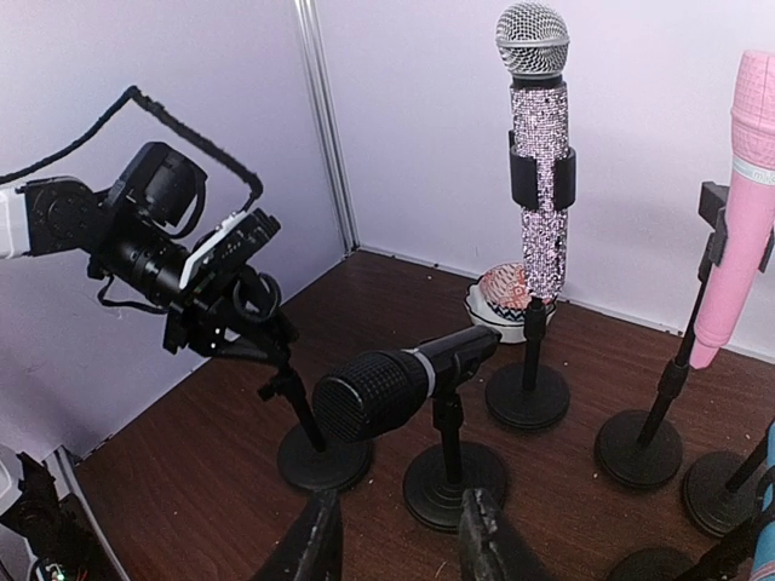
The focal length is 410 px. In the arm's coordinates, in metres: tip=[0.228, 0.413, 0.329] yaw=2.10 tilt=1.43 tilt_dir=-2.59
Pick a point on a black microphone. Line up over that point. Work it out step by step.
Black microphone: pixel (367, 398)
Where the gripper would land: below the picture
Error right in the picture: about -0.020 m
Error up in the picture: about 0.080 m
Picture right, in the arm's axes = (cos(yaw), sin(yaw)) = (cos(2.10), sin(2.10)) = (-0.505, 0.863)
Picture up, in the arm's axes = (-sin(yaw), cos(yaw)) = (-0.863, -0.505)
Move = error right * picture right + error up * picture up = -0.020 * (-0.505, 0.863) + 0.080 * (-0.863, -0.505) = (-0.059, -0.058) m
Target = tip + move = (0.228, 0.413) + (-0.059, -0.058) = (0.169, 0.355) m
Length of the move = sqrt((-0.059)^2 + (-0.058)^2) = 0.083 m
Lined up already (within 0.02 m)? 0.083 >= 0.02, so no
